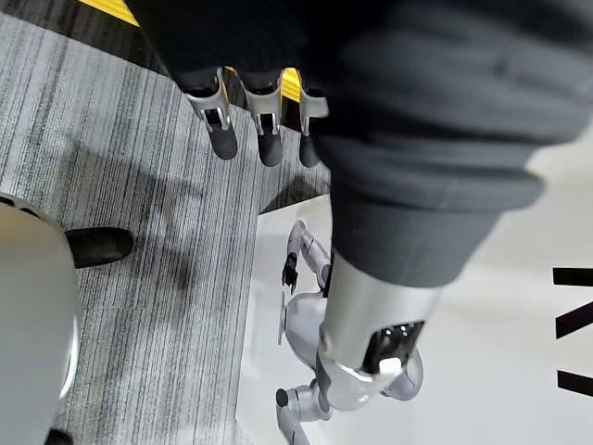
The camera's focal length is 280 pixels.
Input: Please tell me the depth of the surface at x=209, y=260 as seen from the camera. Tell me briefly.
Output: 23.3 inches from the camera.
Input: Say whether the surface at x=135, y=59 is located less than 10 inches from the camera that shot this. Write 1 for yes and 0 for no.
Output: 0
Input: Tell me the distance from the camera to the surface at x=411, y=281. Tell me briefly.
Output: Somewhere near 2.5 inches.
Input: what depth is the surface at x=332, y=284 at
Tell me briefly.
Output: 3.1 inches from the camera.
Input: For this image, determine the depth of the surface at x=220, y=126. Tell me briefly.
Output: 6.4 inches, roughly.
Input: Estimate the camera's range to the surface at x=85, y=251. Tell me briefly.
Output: 18.1 inches from the camera.
